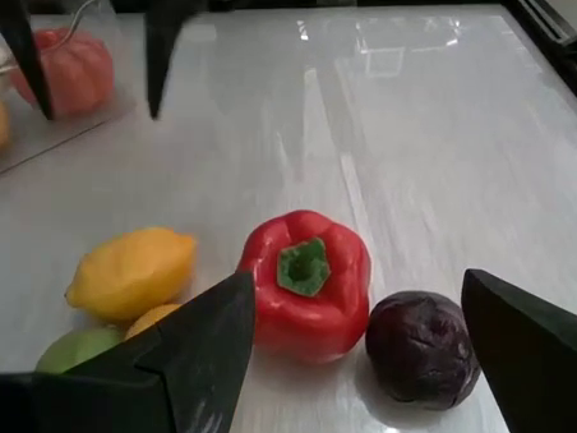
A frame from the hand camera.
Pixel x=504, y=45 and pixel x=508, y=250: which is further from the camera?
pixel x=504, y=45
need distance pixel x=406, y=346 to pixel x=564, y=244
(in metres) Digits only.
0.175
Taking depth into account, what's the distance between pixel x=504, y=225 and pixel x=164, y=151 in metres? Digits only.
0.282
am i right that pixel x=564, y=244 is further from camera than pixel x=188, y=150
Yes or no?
no
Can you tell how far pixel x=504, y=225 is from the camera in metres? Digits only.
0.305
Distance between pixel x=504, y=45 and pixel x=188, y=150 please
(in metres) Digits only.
0.366
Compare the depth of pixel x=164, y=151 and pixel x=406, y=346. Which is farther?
pixel x=164, y=151
